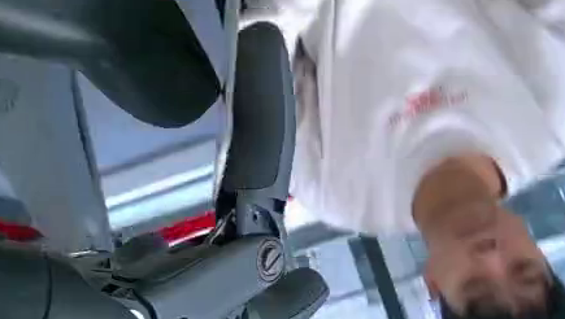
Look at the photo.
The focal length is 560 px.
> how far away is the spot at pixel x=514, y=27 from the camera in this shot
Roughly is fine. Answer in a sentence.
From the viewpoint of this photo, the spot at pixel x=514, y=27 is 39in away.
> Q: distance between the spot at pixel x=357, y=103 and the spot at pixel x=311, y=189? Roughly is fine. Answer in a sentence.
Between the spot at pixel x=357, y=103 and the spot at pixel x=311, y=189, the distance is 7in.
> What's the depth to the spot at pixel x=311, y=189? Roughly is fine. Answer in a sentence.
Seen from the camera, the spot at pixel x=311, y=189 lies at a depth of 40in.
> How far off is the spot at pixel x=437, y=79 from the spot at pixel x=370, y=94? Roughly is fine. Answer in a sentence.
The distance separating the spot at pixel x=370, y=94 and the spot at pixel x=437, y=79 is roughly 4in.
